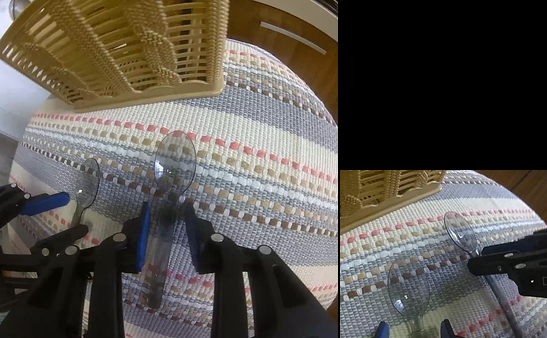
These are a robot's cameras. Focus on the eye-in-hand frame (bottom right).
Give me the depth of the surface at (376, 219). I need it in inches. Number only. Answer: 6.4
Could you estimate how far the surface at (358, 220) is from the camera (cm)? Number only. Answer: 14.8
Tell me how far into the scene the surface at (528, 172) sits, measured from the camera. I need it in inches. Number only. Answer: 24.9
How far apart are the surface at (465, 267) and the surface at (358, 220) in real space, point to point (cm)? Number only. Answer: 12.1
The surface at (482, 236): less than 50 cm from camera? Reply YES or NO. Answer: YES.
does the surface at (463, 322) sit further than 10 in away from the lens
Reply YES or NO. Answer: NO.
